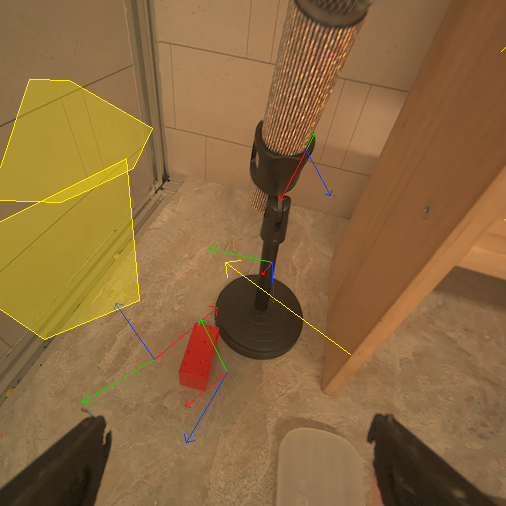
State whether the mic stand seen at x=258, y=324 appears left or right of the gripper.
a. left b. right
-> b
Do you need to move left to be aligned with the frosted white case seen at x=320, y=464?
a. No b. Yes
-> a
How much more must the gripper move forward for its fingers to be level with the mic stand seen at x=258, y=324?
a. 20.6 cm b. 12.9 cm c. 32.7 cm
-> a
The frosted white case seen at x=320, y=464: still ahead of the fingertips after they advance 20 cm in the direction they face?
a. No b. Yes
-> a
